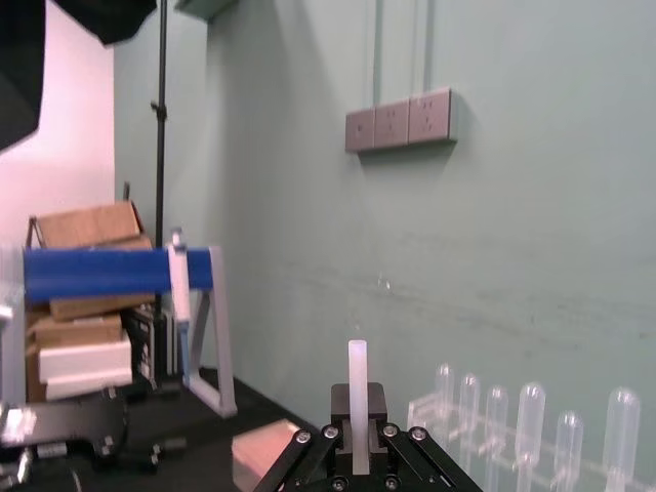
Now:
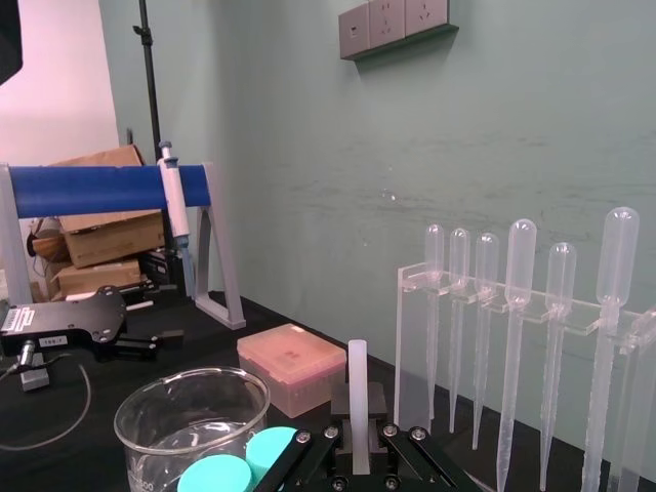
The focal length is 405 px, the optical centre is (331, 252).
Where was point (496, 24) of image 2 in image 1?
[491, 142]
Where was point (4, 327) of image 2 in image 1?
[4, 435]
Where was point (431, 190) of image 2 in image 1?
[425, 283]
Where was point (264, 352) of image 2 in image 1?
[261, 455]
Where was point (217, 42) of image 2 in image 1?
[226, 118]
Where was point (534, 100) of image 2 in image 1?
[526, 214]
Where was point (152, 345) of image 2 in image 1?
[154, 459]
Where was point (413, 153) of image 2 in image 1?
[410, 246]
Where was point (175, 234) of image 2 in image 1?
[176, 319]
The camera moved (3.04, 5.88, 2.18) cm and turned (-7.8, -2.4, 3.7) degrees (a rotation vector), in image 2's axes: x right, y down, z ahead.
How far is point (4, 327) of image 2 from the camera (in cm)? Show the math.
Match in image 1: (4, 435)
Lens distortion: small
Without the rotation = (4, 435) rotated by (7.8, 2.4, -3.7) degrees = (56, 386)
Parallax in y = 386 - 327 = 59 px
Pixels from centre = 386 - 252 = 134 px
Depth = (focal length * move down - pixels from centre * move ahead) / parallax = (405 * 5.88 - 134 * 2.18) / 59 = (2381.4 - 292.12) / 59 = 2089.28 / 59 = 35.4 cm
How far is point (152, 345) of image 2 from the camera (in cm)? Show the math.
Match in image 1: (154, 459)
Lens distortion: small
Without the rotation = (154, 459) rotated by (7.8, 2.4, -3.7) degrees = (194, 400)
Parallax in y = 400 - 345 = 55 px
Pixels from centre = 400 - 252 = 148 px
Depth = (focal length * move down - pixels from centre * move ahead) / parallax = (405 * 5.88 - 148 * 2.18) / 55 = (2381.4 - 322.64) / 55 = 2058.76 / 55 = 37.4 cm
